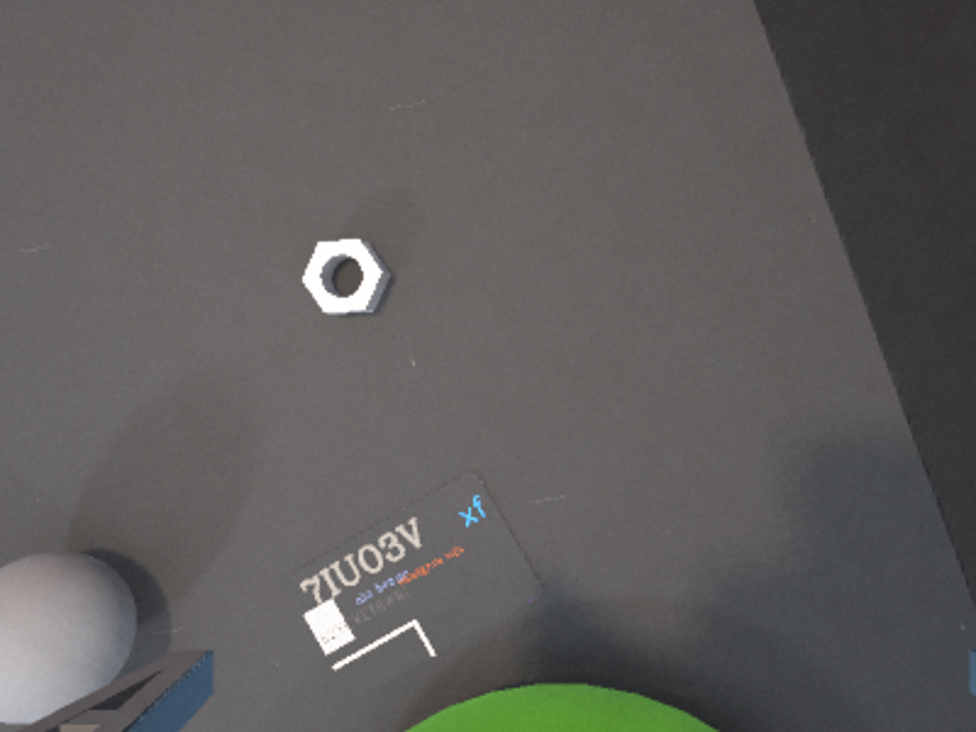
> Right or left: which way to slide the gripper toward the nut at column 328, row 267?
Left
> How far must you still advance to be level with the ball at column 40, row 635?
133 mm
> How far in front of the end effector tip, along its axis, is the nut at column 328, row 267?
172 mm
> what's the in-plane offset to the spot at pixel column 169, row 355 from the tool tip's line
150 mm to the left; 40 mm up
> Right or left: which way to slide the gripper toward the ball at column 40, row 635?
Left
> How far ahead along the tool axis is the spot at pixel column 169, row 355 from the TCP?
183 mm
